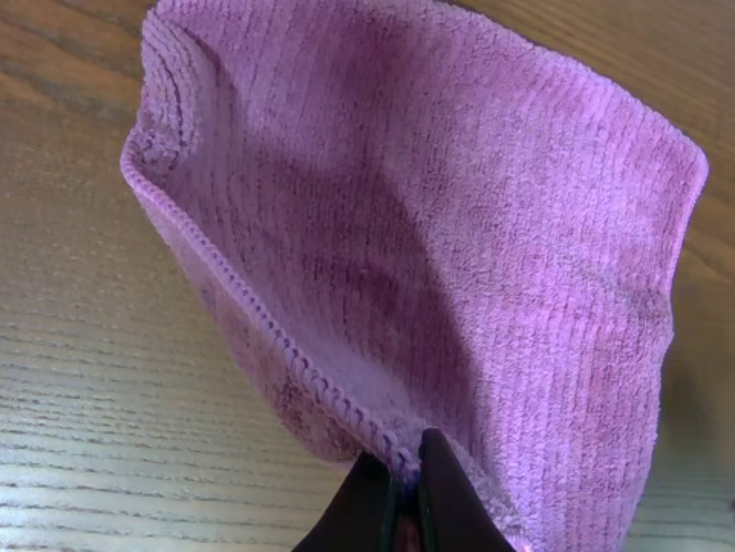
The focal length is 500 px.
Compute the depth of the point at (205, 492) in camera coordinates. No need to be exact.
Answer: 205 millimetres
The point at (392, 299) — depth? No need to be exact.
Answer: 219 millimetres
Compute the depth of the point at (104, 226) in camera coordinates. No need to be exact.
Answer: 196 millimetres
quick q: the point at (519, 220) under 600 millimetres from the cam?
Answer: yes
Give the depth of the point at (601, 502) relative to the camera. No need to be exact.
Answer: 234 millimetres
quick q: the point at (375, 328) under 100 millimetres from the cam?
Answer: no
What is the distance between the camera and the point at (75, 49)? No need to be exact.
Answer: 194 millimetres
